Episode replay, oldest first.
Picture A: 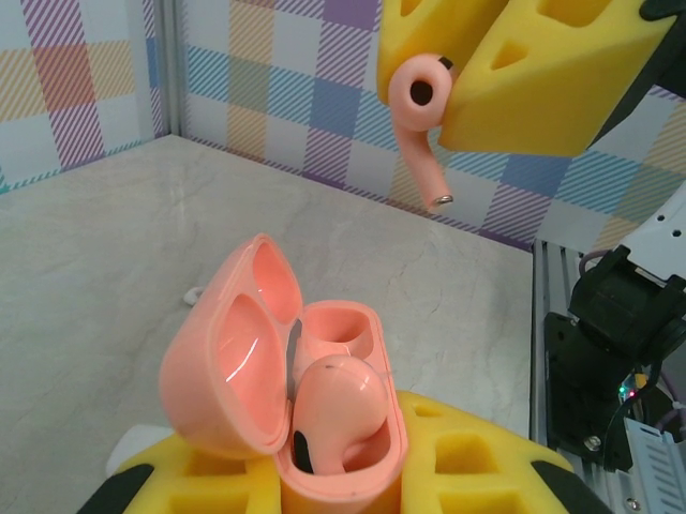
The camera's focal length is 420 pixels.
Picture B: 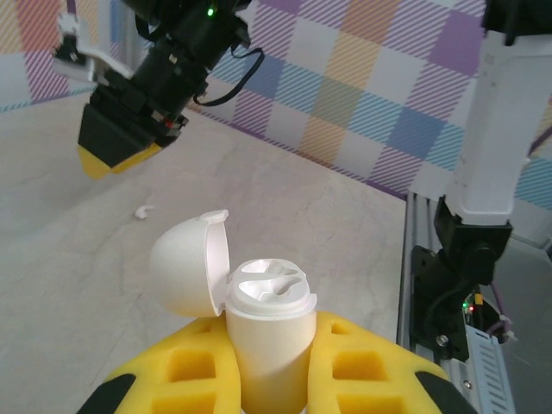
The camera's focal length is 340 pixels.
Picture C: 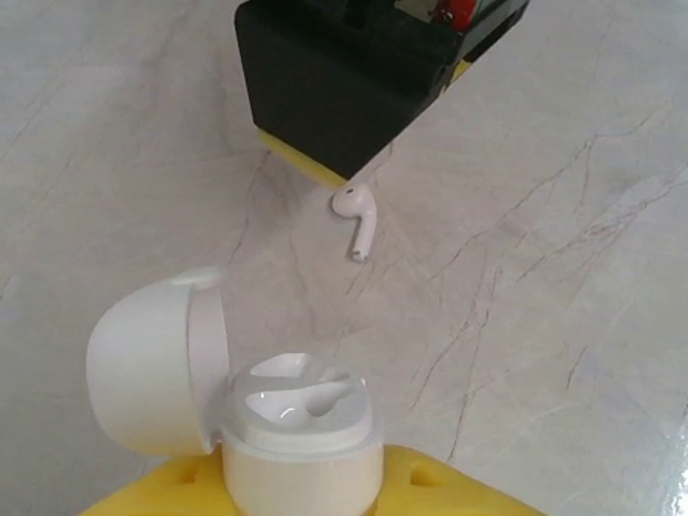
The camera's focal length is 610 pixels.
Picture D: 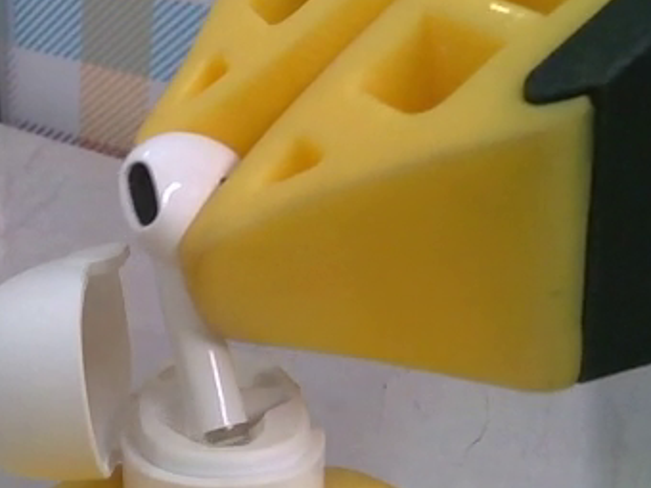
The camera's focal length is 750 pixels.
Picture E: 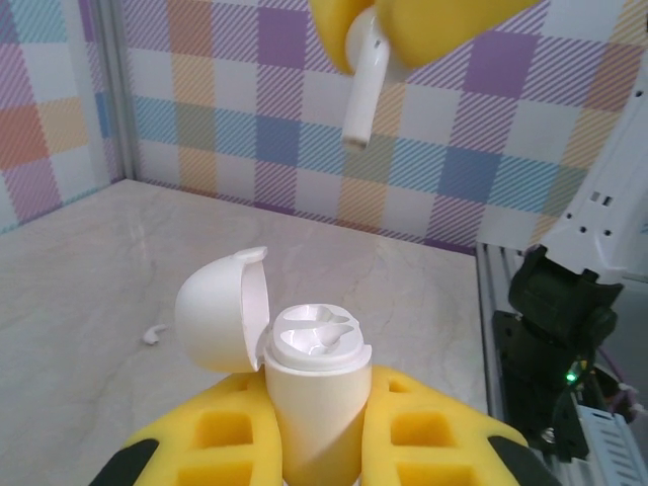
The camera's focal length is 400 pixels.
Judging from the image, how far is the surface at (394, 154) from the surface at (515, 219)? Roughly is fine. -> 240 millimetres
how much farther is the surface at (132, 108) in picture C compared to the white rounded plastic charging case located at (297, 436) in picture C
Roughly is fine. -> 208 millimetres
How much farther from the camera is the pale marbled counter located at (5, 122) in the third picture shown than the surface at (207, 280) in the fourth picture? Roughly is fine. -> 198 millimetres
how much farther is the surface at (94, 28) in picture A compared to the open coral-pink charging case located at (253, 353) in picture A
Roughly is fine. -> 583 millimetres
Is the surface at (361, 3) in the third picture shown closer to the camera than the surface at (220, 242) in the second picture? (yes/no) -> no
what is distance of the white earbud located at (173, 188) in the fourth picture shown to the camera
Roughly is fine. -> 70 millimetres
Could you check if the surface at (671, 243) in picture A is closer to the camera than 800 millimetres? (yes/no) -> yes
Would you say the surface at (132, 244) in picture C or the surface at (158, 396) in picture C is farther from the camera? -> the surface at (132, 244) in picture C
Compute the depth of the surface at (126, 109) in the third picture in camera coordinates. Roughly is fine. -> 273 millimetres
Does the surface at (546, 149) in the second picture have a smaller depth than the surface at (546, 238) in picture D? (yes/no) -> no
